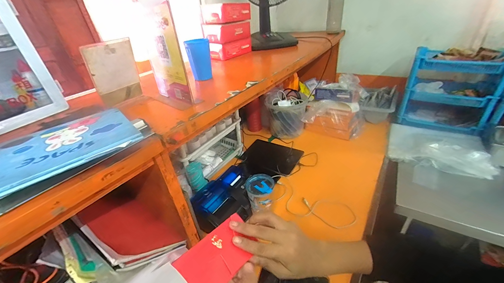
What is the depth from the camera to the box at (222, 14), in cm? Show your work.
Opposite edges: (201, 14), (250, 12)
Physical size across the line of sight ≈ 19.2 cm
Size in the image = sqrt((250 - 201)^2 + (14 - 12)^2) = 49 px
Focal length ≈ 210 px
Depth = focal length * physical size / size in the image = 210 * 19.2 / 49 = 82.3 cm
